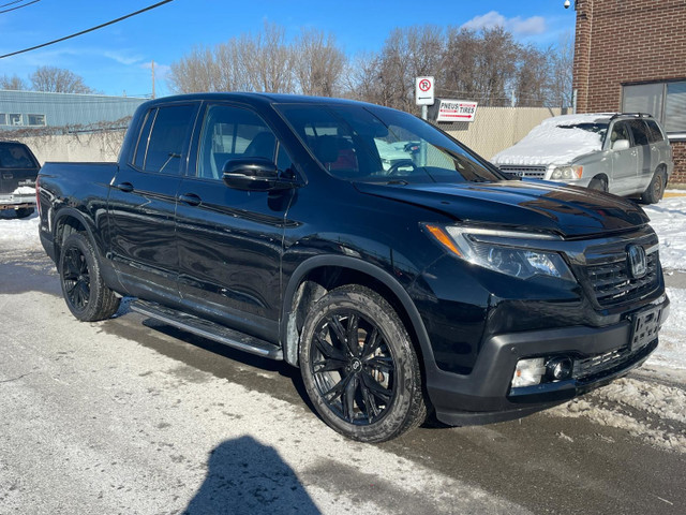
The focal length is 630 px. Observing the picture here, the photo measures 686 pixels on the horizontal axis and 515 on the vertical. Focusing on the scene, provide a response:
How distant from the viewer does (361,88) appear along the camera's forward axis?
34.0 m

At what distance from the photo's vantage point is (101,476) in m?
3.29

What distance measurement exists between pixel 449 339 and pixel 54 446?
7.71 ft

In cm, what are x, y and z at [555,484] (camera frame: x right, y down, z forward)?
(106, 113, 317)

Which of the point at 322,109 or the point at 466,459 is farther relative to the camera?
the point at 322,109

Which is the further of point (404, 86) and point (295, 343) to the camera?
point (404, 86)

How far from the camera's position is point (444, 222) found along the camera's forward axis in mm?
3123

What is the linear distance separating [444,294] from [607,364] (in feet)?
3.14

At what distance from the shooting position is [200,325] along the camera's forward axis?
14.9ft

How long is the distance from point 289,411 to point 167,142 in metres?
2.34

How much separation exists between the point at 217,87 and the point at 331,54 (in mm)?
6916

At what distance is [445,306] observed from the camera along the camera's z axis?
303cm

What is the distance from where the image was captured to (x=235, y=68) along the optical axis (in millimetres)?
36125

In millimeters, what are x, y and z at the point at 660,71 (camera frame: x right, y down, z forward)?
(7831, -4582, 15625)

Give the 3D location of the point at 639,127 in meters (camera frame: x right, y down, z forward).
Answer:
(5.76, -2.53, 12.33)

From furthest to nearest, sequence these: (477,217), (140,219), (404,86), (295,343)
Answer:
1. (404,86)
2. (140,219)
3. (295,343)
4. (477,217)

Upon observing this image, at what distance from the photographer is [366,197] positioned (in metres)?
3.50

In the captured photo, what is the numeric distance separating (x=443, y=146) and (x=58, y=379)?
11.0 feet

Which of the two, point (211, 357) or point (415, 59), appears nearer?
point (211, 357)

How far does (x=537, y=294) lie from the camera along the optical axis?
296cm

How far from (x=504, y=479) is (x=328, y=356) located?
1149 mm

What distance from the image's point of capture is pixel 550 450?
353cm

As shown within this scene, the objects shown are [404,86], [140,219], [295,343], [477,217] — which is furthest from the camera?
[404,86]
